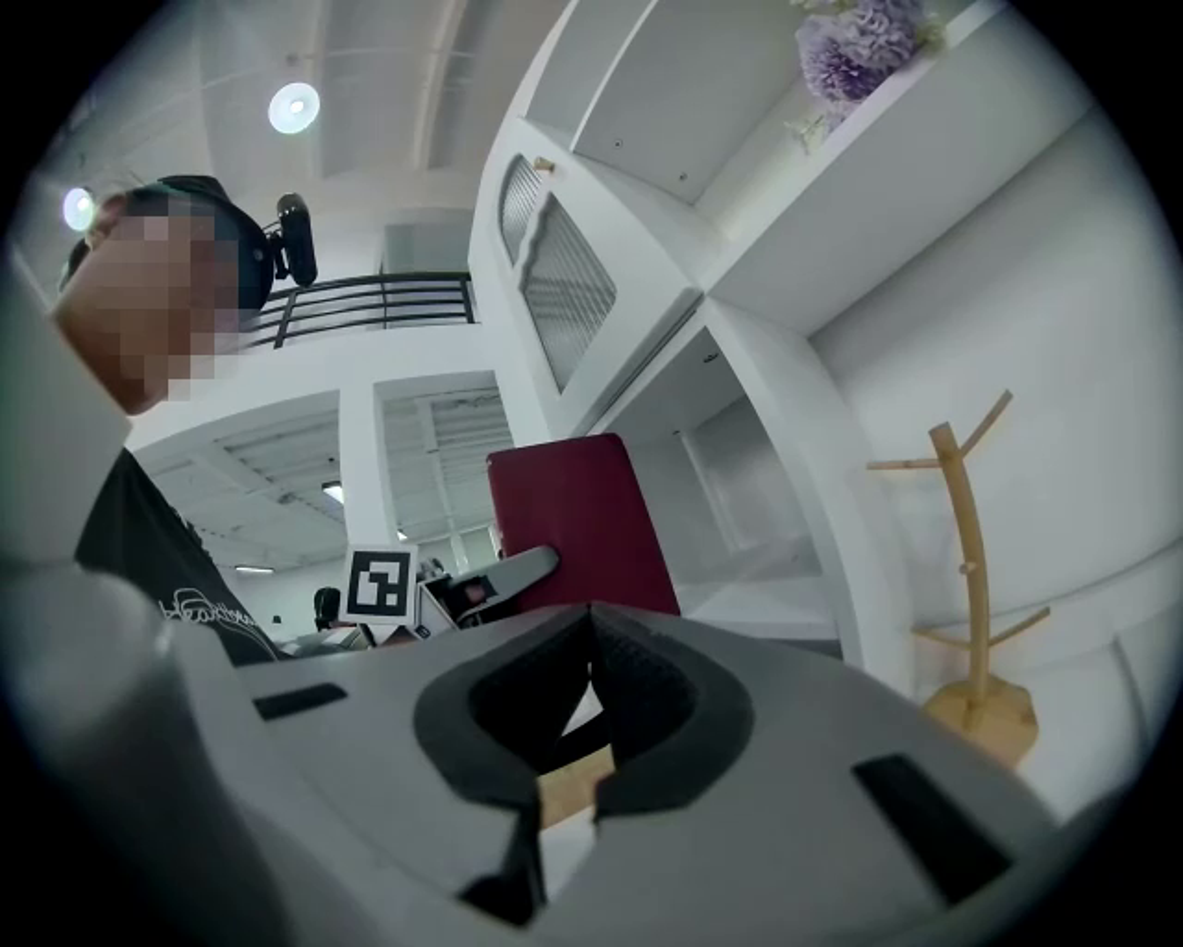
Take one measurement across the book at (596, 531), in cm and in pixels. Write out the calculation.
True size ≈ 16.1 cm
Edge pixels: (501, 547), (652, 522)
Apparent size = √((652 − 501)² + (547 − 522)²) = 153 px
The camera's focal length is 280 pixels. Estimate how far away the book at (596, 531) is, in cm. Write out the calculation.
Depth = focal length × true size ÷ apparent size = 280 × 16.1 ÷ 153 = 29.5 cm
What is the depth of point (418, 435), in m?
2.20
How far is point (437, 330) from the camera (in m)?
1.67
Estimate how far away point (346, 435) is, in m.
1.21
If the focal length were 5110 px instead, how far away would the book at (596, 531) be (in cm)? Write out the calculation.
Depth = focal length × true size ÷ apparent size = 5110 × 16.1 ÷ 153 = 537.7 cm
